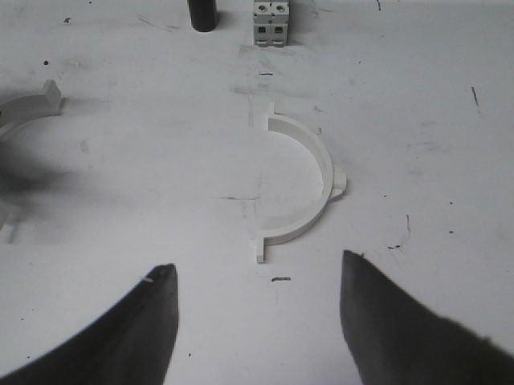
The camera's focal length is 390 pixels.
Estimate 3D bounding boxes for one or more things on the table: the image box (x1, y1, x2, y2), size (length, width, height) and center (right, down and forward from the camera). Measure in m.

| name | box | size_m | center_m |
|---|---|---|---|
| white semicircular plastic part | [256, 103, 347, 263] | [0.143, 0.071, 0.020] | [0.040, -0.007, 0.345] |

